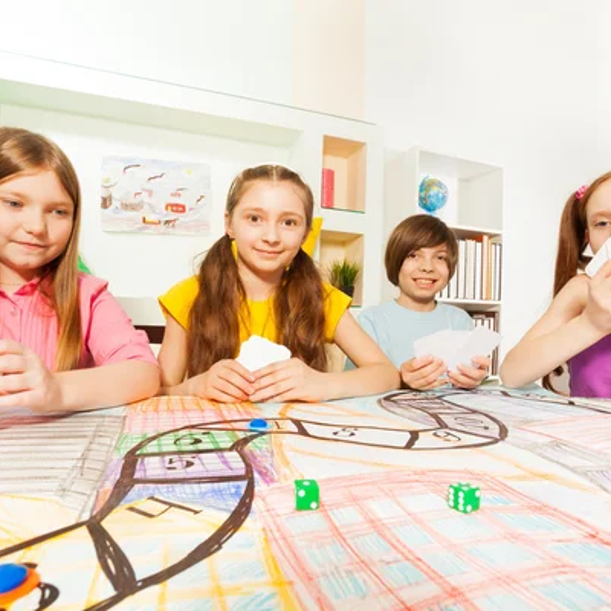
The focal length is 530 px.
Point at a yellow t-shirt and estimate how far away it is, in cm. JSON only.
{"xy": [257, 310], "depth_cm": 104.4}
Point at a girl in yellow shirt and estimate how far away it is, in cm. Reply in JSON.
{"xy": [265, 306], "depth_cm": 105.0}
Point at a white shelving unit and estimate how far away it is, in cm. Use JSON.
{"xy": [455, 213], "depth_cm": 213.4}
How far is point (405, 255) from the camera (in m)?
1.395
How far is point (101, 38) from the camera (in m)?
1.581
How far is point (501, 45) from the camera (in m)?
2.115
